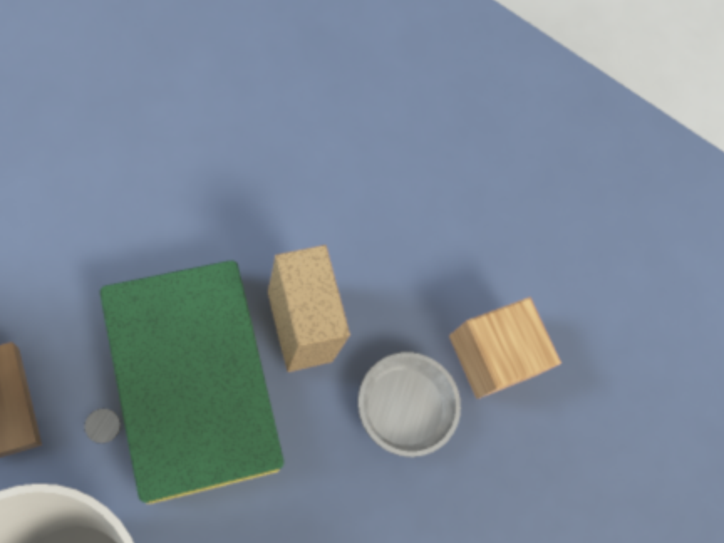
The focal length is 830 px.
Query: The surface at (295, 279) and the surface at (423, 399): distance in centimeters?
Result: 11 cm.
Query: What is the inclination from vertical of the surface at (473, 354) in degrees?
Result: 1°.
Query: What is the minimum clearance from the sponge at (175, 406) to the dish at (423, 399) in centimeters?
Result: 5 cm.
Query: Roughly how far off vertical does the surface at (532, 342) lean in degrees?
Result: 90°.
